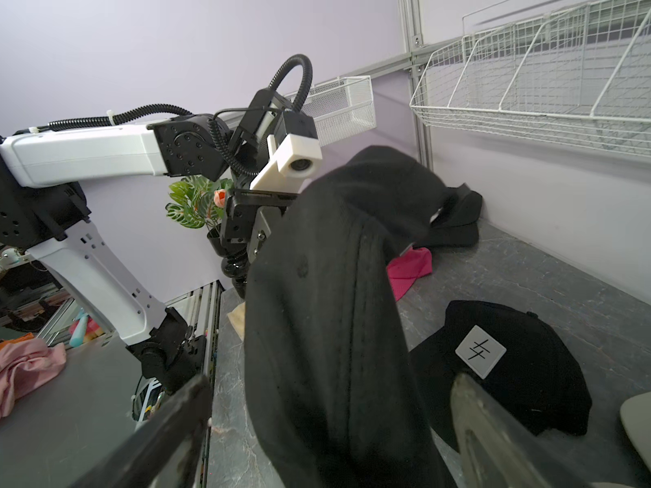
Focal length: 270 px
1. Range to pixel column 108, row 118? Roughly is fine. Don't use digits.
Twelve inches
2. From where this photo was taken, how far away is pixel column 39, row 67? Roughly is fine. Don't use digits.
Twenty-one inches
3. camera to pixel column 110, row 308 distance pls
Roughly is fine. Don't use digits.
Sixteen inches
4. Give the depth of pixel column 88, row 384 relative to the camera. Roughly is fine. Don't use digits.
Twenty-five inches
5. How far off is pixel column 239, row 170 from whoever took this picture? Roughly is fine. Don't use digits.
Eleven inches
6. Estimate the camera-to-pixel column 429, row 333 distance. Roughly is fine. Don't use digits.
Nineteen inches
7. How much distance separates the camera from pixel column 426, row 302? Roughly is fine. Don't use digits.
Twenty-one inches
